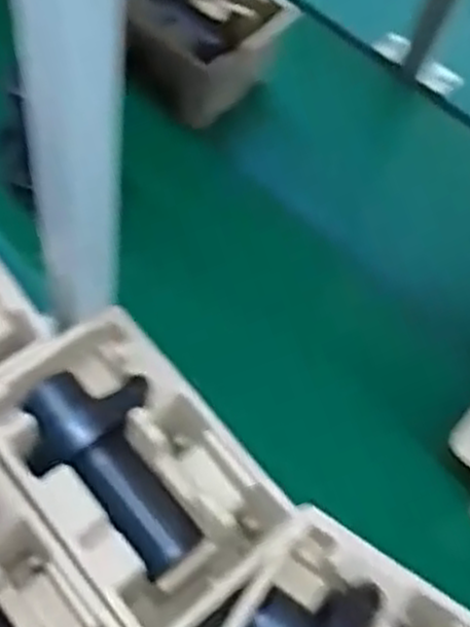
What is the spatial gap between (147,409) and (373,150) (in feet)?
1.444

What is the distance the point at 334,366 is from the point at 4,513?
0.442 m

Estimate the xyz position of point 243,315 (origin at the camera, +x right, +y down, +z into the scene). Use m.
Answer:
(0.007, -0.001, 0.878)

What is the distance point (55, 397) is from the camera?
63.3cm

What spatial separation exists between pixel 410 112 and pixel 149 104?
0.300 meters

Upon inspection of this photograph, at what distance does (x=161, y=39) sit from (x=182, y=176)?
0.144m

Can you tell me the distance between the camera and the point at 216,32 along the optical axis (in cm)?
87.4

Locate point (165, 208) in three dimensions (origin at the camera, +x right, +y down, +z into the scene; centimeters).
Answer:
(-7.4, -11.2, 82.6)

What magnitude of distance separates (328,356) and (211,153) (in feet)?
0.853

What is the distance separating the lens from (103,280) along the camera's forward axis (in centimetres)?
78.2

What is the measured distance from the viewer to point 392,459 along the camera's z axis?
0.910 meters

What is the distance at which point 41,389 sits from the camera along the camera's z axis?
63.8cm

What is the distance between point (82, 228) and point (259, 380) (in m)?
0.275

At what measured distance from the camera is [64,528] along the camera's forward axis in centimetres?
57.3

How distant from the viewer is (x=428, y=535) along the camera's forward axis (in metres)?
0.882

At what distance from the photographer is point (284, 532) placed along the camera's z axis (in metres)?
0.588

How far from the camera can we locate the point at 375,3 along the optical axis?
50.92 inches

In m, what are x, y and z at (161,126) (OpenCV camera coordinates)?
(-0.081, -0.206, 0.861)
